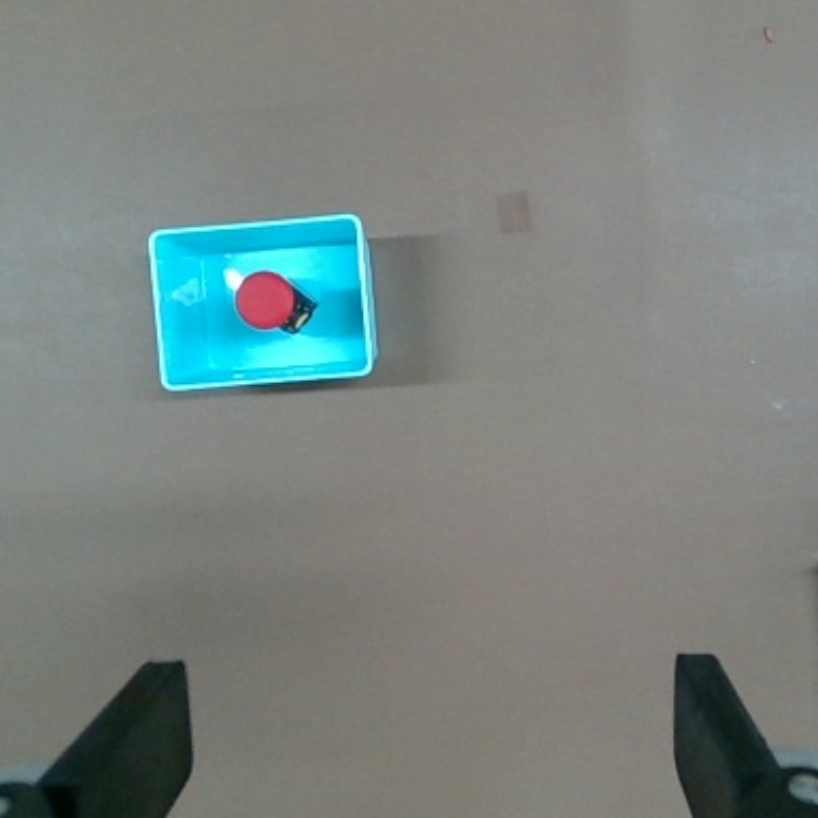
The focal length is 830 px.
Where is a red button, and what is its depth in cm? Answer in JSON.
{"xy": [266, 302], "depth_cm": 54.5}
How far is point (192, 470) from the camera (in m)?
0.63
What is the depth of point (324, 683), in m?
0.63
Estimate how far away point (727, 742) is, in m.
0.12
